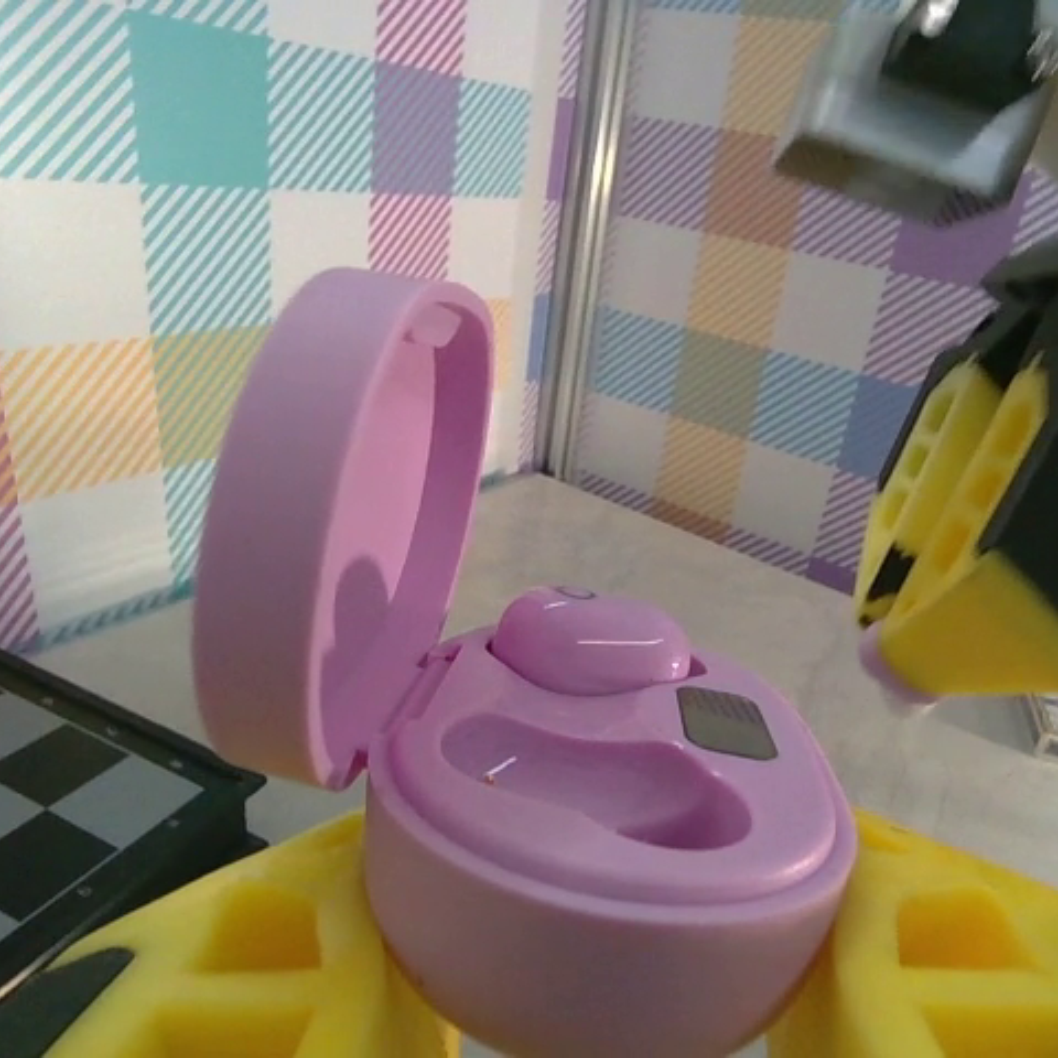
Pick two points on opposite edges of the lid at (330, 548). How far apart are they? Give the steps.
Actual size ≈ 4.2 cm
Edge pixels: (281, 774), (391, 277)
Size in the image = √((391 − 281)² + (774 − 277)²) = 509 px
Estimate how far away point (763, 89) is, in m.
0.73
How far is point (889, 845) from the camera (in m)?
0.08
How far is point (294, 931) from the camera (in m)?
0.07
